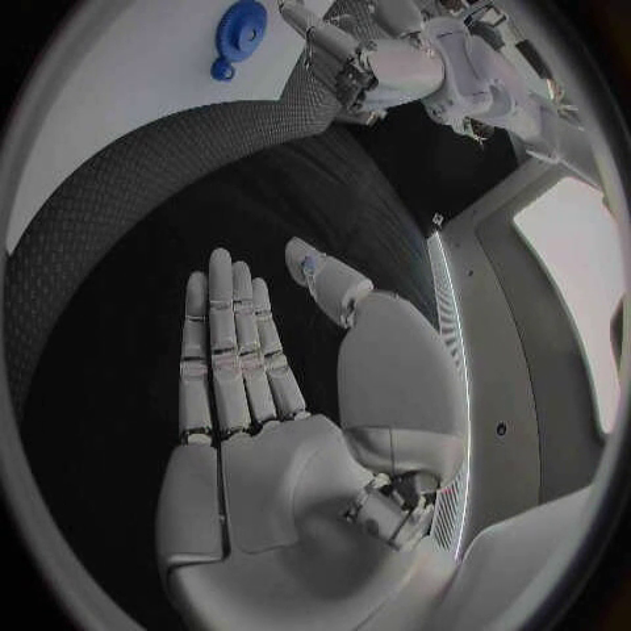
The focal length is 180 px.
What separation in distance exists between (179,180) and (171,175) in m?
0.020

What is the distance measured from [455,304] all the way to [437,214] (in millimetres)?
1308

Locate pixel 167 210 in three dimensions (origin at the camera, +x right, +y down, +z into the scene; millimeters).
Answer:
(-189, -106, 168)

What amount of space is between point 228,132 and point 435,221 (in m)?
3.080

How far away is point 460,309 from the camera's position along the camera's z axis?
5.003 feet

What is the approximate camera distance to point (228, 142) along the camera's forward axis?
0.672 ft

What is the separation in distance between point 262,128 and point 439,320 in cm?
219.3

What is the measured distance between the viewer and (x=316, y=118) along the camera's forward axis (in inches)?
15.95

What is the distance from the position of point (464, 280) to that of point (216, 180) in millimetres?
2383

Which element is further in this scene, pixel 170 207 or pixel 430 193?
pixel 430 193

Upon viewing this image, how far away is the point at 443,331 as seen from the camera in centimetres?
161.3

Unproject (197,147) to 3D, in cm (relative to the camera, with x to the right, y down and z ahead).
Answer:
(-14.8, -17.0, 15.9)

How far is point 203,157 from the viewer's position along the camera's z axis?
0.180 metres

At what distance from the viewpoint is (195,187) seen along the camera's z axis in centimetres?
20.1

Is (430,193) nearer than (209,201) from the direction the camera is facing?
No

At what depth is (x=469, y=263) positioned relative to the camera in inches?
63.11

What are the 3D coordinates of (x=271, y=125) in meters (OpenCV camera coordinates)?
(-0.081, -0.295, 0.267)

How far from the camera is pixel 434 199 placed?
6.630 feet

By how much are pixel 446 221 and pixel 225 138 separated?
3.188m

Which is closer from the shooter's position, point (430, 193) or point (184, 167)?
point (184, 167)

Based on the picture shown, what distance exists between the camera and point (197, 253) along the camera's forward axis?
0.644 ft
